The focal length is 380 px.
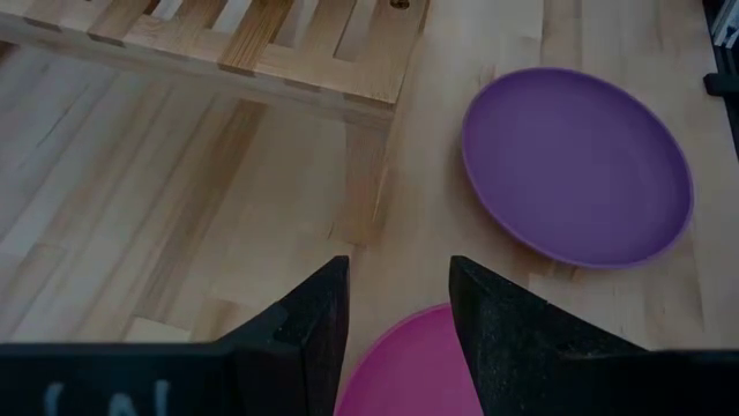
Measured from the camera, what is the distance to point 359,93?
0.147 metres

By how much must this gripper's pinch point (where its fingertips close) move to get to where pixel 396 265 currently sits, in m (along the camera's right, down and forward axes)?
(0.009, 0.023, 0.185)

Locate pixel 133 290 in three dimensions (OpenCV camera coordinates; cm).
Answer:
(-17.6, 5.8, 27.3)

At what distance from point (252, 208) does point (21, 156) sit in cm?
20.3

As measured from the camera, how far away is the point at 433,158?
0.339 meters

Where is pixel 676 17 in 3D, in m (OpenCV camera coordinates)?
(0.370, -0.236, 0.451)

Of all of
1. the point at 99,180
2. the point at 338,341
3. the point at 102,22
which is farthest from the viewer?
the point at 99,180

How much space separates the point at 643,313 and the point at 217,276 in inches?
13.13

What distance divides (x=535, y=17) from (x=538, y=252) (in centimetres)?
30.2

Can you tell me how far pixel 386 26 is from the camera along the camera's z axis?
163mm

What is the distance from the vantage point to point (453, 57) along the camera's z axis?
394 millimetres

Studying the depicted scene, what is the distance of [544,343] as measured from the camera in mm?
61

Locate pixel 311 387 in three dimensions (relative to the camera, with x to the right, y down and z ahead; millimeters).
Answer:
(-10, 30, 63)

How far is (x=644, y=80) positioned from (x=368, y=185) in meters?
0.374

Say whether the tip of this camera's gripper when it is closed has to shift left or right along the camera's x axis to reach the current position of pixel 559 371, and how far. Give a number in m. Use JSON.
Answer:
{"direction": "right", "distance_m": 0.019}

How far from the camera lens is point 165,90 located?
353mm

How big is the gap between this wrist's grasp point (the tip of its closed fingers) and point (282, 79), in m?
0.093

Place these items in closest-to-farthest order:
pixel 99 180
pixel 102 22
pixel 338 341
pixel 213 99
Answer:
pixel 338 341 < pixel 102 22 < pixel 99 180 < pixel 213 99

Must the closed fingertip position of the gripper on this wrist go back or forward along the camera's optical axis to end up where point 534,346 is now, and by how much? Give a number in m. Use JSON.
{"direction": "back", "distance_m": 0.046}

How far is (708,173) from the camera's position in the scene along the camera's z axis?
1.162ft

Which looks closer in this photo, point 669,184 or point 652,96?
point 669,184

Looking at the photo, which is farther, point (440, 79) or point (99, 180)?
point (440, 79)

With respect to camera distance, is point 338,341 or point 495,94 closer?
point 338,341

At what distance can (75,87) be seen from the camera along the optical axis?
0.347 meters

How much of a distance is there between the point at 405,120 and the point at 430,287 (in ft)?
0.522

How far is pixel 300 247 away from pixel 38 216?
0.686 ft

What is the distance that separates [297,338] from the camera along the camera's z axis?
0.202ft
